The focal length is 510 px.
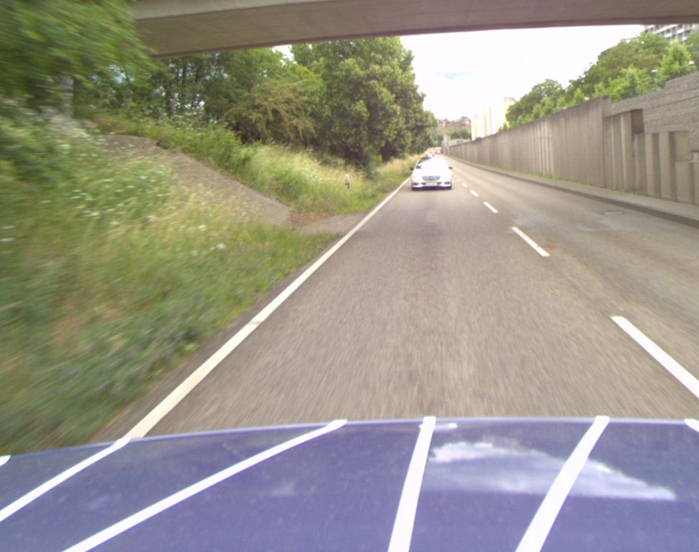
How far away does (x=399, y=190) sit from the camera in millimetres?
24540

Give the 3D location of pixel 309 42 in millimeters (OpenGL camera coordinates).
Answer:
(-1119, 6361, -13415)

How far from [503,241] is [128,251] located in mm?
6133

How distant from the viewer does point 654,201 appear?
41.7 feet

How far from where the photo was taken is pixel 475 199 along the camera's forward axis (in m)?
18.2

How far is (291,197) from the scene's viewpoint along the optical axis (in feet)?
54.0

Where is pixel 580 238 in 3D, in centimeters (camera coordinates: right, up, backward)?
(440, 66, -921)

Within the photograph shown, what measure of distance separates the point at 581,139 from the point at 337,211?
1080 centimetres

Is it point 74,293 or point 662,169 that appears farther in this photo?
point 662,169

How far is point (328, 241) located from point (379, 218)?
4055 millimetres

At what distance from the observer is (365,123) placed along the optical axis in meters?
25.0

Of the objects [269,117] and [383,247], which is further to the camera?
[269,117]

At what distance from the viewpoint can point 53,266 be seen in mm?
6666

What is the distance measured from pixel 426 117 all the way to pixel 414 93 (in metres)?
12.9

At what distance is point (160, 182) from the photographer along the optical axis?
9800 millimetres

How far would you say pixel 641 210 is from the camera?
11629 millimetres

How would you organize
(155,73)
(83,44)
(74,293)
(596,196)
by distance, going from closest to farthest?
(83,44), (74,293), (596,196), (155,73)

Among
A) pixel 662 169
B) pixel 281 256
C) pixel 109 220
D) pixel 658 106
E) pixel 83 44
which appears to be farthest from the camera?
pixel 658 106

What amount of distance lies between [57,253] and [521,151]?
104 ft

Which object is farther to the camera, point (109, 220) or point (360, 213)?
point (360, 213)

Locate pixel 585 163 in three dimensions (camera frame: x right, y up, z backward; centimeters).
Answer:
(945, 433, -1887)

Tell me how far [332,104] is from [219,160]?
11.4m

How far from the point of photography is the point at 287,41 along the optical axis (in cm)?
1328
